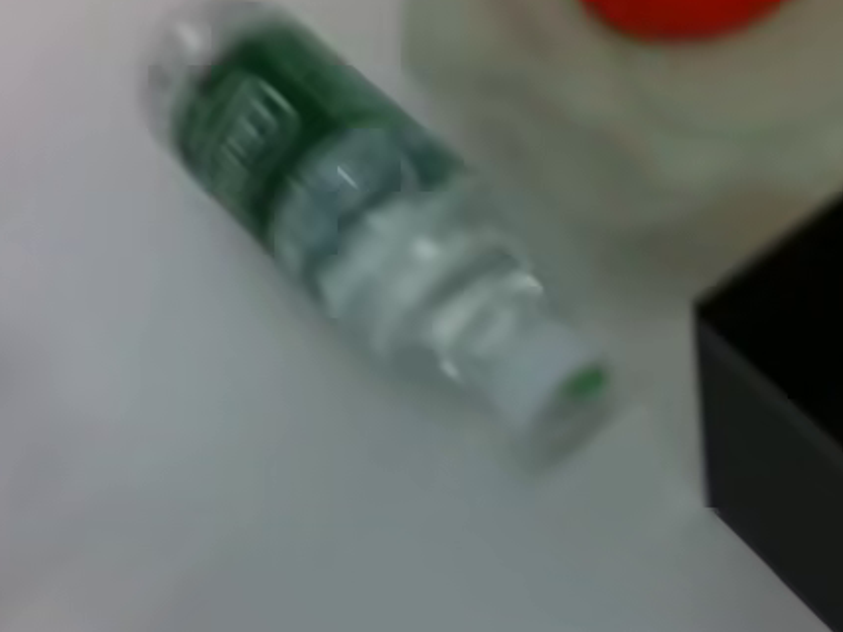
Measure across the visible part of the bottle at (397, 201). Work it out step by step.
Physical size ≈ 5.8 cm
Endpoints: (308, 295), (448, 148)
Size in the image = √((448 - 308)² + (295 - 148)²) = 203 px
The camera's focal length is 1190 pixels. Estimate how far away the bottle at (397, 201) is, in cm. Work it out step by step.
Depth = focal length × physical size / size in the image = 1190 × 5.8 / 203 = 34.0 cm
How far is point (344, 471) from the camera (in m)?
0.352
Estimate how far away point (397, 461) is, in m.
0.350
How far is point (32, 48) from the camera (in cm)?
45.8
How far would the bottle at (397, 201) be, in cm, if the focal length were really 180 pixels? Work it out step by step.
Depth = focal length × physical size / size in the image = 180 × 5.8 / 203 = 5.1 cm
